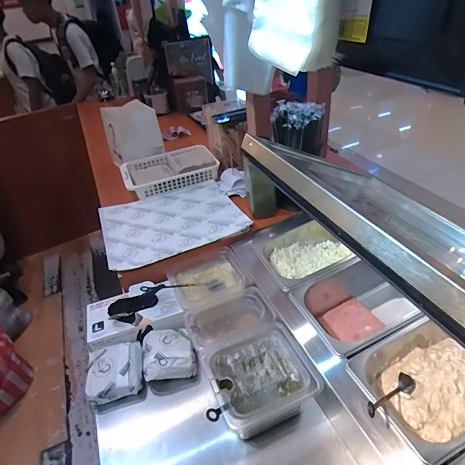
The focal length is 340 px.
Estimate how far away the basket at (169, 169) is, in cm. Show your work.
Edges: (124, 185), (218, 160)
Real span parallel to the image plane ≈ 32.6 cm
Span in the image = √((218 − 124)² + (185 − 160)²) = 97 px
Depth = focal length × real span / span in the image = 340 × 32.6 / 97 = 114.3 cm
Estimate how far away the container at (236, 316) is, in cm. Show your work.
Edges: (190, 337), (269, 303)
Real span parallel to the image plane ≈ 18.2 cm
Span in the image = √((269 − 190)² + (337 − 303)²) = 86 px
Depth = focal length × real span / span in the image = 340 × 18.2 / 86 = 72.0 cm
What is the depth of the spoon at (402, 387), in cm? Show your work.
Edges: (369, 416), (411, 377)
Real span parallel to the image plane ≈ 8.8 cm
Span in the image = √((411 − 369)² + (416 − 377)²) = 57 px
Depth = focal length × real span / span in the image = 340 × 8.8 / 57 = 52.5 cm
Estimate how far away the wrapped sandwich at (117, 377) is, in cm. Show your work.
Edges: (114, 344), (114, 401)
Real span parallel to the image plane ≈ 11.5 cm
Span in the image = 401 − 344 = 57 px
Depth = focal length × real span / span in the image = 340 × 11.5 / 57 = 68.6 cm
